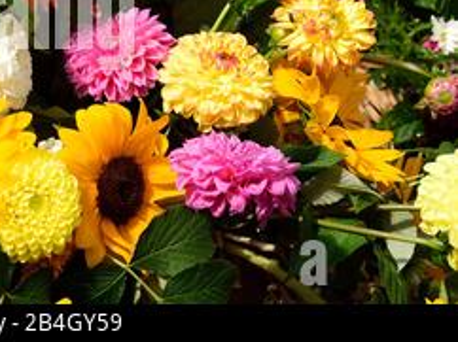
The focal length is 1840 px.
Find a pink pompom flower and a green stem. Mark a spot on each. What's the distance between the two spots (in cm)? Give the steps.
Pink pompom flower: at (235, 176), depth ≈ 126.4 cm
Green stem: at (377, 233), depth ≈ 132.6 cm
Offset in the image plane ≈ 11.8 cm
Depth offset = 132.6 − 126.4 = 6.2 cm
Total distance = √(offset in the image plane² + depth offset²) = √(11.8² + 6.2²) = 13.3 cm
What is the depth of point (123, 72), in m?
1.342
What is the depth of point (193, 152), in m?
1.280
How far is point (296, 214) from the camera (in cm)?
134.9
